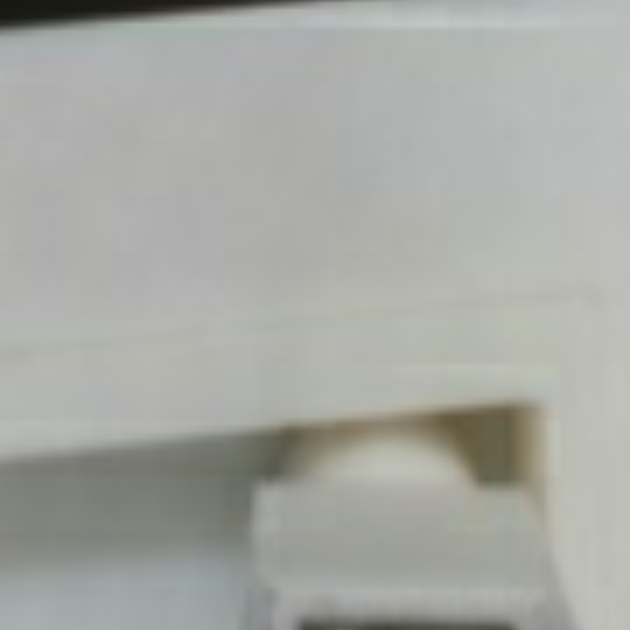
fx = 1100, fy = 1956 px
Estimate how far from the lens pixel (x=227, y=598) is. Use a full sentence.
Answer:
Seen from the camera, pixel (x=227, y=598) lies at a depth of 155 millimeters.
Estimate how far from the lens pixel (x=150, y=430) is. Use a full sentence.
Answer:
Seen from the camera, pixel (x=150, y=430) lies at a depth of 125 millimeters.
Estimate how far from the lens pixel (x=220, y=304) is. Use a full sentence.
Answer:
Seen from the camera, pixel (x=220, y=304) lies at a depth of 124 millimeters.
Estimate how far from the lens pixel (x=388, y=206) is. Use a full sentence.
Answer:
Seen from the camera, pixel (x=388, y=206) lies at a depth of 123 millimeters.
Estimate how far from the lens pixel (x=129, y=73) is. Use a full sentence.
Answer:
Seen from the camera, pixel (x=129, y=73) lies at a depth of 121 millimeters.
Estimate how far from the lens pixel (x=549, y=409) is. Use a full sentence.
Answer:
Seen from the camera, pixel (x=549, y=409) lies at a depth of 125 millimeters.
